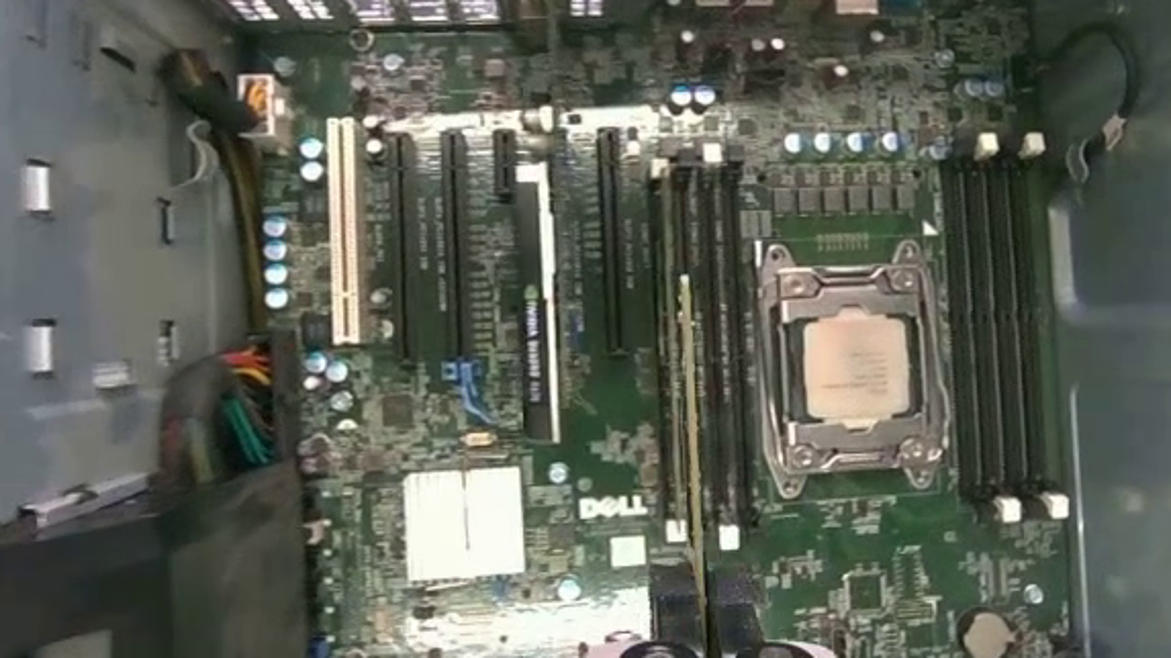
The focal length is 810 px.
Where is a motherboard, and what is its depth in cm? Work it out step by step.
Position in the image: (642, 327)
Opposite edges: (304, 379), (1045, 322)
Size in the image = √((1045 − 304)² + (379 − 322)²) = 743 px
Physical size ≈ 30.1 cm
Distance = focal length × physical size / size in the image = 810 × 30.1 / 743 = 32.8 cm
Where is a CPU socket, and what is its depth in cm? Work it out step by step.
Position in the image: (851, 372)
Opposite edges: (758, 372), (942, 362)
Size in the image = √((942 − 758)² + (372 − 362)²) = 184 px
Physical size ≈ 7.7 cm
Distance = focal length × physical size / size in the image = 810 × 7.7 / 184 = 33.9 cm
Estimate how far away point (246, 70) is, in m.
0.314
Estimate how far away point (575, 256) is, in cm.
32.5
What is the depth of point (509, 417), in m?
0.320
